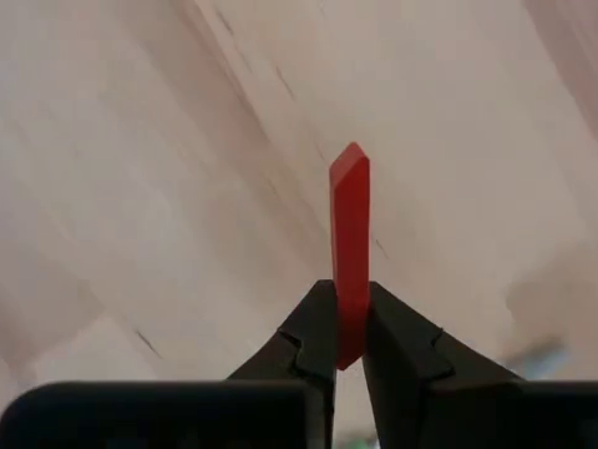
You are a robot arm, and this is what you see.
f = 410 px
What is the depth value of the point at column 376, row 30? -> 14.7 cm
Where along the depth axis is the point at column 588, row 121, counting from the camera? -> 15.0 cm
The point at column 87, row 331 is how far from the camera? -> 16.1 cm
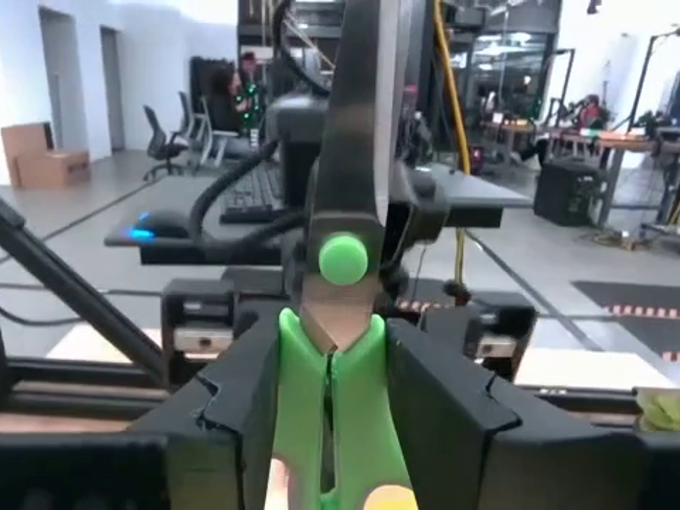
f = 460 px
What is the depth value of the point at column 349, row 126? -> 9.3 cm
Where along the depth axis is the point at column 44, row 220, counting from the camera? -> 381.9 cm
The point at column 47, row 228 is how far from the camera? -> 362.3 cm
